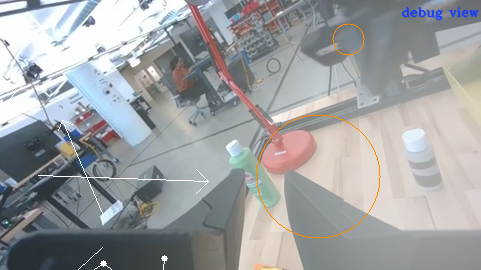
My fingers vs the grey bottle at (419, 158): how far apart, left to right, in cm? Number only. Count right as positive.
23.5
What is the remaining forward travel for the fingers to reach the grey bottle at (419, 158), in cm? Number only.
20.8
